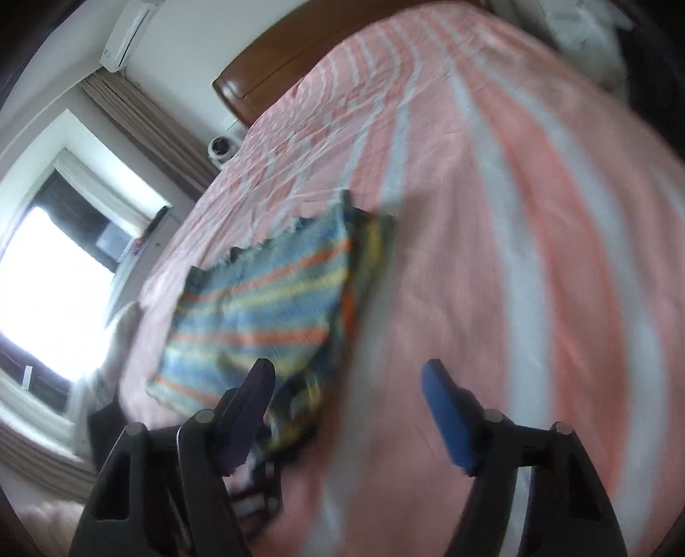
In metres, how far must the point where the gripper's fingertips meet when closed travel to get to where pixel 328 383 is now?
0.066

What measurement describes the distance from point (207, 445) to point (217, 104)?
7.964 feet

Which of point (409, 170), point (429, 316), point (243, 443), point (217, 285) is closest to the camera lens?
point (243, 443)

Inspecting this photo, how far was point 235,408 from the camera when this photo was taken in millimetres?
78

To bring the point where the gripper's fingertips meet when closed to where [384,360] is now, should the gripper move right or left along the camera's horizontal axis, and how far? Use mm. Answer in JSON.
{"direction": "right", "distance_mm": 26}

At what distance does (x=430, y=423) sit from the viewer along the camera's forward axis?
138mm

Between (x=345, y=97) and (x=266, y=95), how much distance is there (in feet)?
3.488

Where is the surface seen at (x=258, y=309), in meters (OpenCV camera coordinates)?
(-0.094, 0.017, 0.279)

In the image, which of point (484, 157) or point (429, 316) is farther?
point (484, 157)

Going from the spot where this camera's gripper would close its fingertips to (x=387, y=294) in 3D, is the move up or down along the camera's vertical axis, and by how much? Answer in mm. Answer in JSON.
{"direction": "up", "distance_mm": 37}

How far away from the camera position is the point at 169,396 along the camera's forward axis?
29.9 centimetres

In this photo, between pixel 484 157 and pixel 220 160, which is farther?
pixel 220 160

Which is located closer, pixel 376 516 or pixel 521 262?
pixel 376 516

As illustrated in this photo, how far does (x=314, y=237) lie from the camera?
275 mm

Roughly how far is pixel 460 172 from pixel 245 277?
29.4 centimetres

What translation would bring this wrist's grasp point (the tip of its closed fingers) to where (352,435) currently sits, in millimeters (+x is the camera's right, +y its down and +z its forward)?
(4, 58, 31)

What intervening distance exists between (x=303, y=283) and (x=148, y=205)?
2.757 meters

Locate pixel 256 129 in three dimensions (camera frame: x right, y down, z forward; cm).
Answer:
(-55.7, -104.2, 136.4)

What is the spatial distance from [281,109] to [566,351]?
1.679 metres

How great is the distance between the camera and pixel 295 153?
0.575m

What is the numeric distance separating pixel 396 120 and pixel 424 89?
15.3cm

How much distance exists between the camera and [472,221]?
0.605ft

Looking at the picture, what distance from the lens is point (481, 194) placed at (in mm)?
188

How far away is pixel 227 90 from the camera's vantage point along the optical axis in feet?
4.375

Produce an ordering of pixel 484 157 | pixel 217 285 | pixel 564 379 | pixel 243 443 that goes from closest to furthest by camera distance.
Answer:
pixel 243 443, pixel 564 379, pixel 484 157, pixel 217 285

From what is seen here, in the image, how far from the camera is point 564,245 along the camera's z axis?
127mm

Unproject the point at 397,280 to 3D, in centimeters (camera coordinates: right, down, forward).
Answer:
(4.2, -1.1, 20.5)
